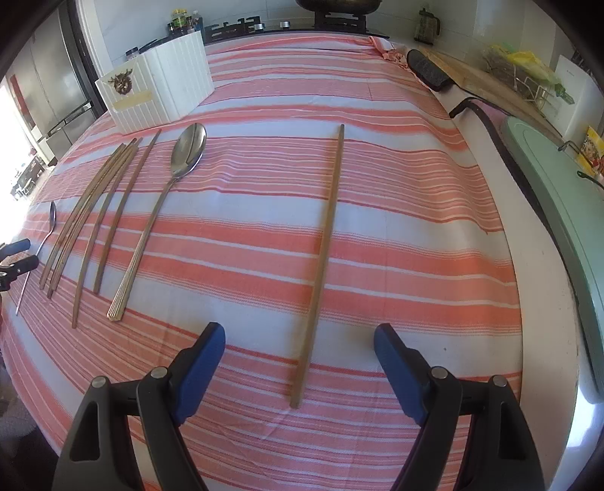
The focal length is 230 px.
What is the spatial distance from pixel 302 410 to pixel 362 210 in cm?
13.1

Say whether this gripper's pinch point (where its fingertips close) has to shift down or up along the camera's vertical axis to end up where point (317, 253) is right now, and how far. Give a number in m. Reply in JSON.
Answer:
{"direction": "up", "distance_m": 0.041}

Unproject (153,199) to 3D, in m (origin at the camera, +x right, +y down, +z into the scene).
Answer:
(-0.132, -0.056, 0.178)

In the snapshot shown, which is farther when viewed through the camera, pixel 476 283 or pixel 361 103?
pixel 361 103

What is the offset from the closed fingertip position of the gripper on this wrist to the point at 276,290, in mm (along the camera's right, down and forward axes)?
(-14, -19, 4)

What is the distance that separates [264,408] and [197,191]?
169 millimetres

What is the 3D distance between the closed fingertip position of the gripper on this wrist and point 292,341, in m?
0.013

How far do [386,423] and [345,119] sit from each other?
0.268 meters

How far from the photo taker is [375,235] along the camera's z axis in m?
0.146

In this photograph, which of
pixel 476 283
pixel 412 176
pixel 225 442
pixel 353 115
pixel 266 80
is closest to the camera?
pixel 225 442

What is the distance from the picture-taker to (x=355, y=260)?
0.456 ft

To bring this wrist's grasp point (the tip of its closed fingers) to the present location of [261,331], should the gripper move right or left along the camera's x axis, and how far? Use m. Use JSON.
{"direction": "left", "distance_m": 0.021}

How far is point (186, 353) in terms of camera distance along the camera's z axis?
0.267 feet

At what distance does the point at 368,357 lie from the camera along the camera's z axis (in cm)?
11.1

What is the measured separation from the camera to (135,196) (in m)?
0.183

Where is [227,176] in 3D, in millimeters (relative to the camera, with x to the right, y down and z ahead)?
(-59, -72, 181)

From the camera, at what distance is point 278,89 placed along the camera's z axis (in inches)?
10.55

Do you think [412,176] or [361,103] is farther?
[361,103]

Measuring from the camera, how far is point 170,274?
0.142 metres

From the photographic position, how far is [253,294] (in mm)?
133

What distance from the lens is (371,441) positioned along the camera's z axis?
88mm

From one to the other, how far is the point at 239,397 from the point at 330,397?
0.157 ft

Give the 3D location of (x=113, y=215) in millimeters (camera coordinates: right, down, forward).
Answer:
(-184, -46, 174)

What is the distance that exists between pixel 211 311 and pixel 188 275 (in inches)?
1.24

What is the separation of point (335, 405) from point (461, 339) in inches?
3.21

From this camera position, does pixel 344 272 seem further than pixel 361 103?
No

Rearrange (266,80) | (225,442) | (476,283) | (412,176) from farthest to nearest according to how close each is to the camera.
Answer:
(266,80), (412,176), (476,283), (225,442)
